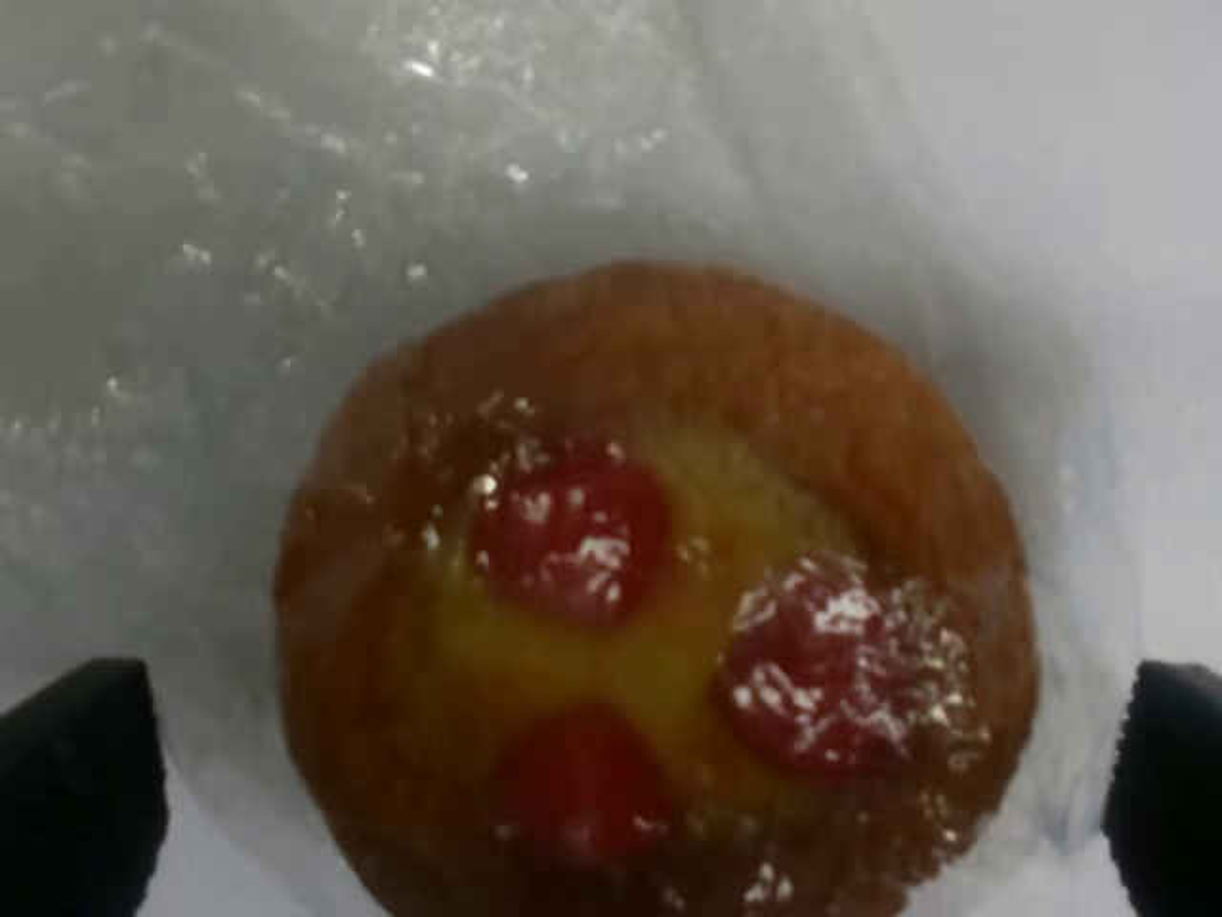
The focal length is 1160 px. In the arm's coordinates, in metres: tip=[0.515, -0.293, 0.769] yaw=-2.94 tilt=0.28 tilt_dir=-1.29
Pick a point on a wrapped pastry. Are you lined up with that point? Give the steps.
Wrapped pastry: pixel (659, 593)
Going straight down, the gripper lands at: (639, 748)
Gap right in the image ≈ 0.001 m
Gap up in the image ≈ 0.019 m
Image right, in the arm's axes = (cos(yaw), sin(yaw)) = (cos(-2.94), sin(-2.94)) = (-0.980, -0.200)
Image up, in the arm's axes = (-sin(yaw), cos(yaw)) = (0.200, -0.980)
Move = gap right × image right + gap up × image up = 0.001 × (-0.980, -0.200) + 0.019 × (0.200, -0.980) = (0.003, -0.019) m
Target = tip + move = (0.515, -0.293) + (0.003, -0.019) = (0.518, -0.312) m
Distance to move = √(0.003² + (-0.019)²) = 0.019 m
Lined up (within 0.02 m)? 0.019 < 0.02, so yes
